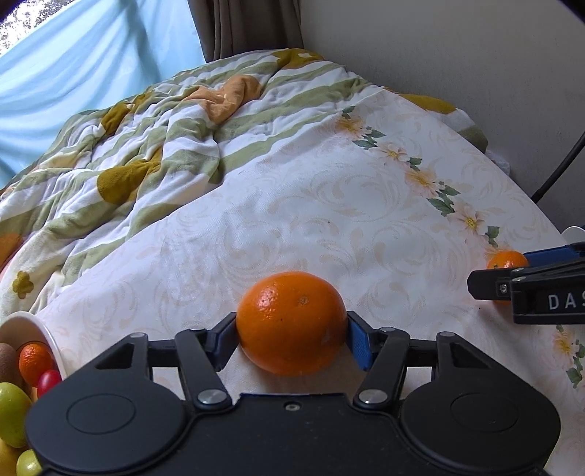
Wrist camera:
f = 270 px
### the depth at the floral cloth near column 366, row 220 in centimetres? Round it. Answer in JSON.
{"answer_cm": 20}

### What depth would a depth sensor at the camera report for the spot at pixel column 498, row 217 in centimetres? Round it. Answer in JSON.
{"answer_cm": 19}

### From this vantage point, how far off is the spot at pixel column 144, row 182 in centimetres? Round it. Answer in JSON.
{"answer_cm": 44}

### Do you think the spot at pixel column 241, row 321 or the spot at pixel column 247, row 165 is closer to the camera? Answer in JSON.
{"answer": "spot at pixel column 241, row 321"}

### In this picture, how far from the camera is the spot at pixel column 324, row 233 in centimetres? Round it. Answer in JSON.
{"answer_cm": 19}

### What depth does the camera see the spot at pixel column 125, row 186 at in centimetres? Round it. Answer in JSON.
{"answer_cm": 48}

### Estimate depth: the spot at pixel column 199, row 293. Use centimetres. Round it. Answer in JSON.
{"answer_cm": 18}

